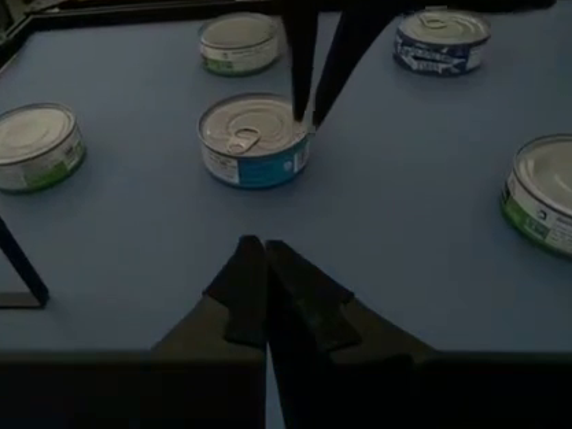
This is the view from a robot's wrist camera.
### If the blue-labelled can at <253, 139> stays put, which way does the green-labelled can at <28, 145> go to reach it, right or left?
right

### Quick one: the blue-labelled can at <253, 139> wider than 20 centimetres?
nope

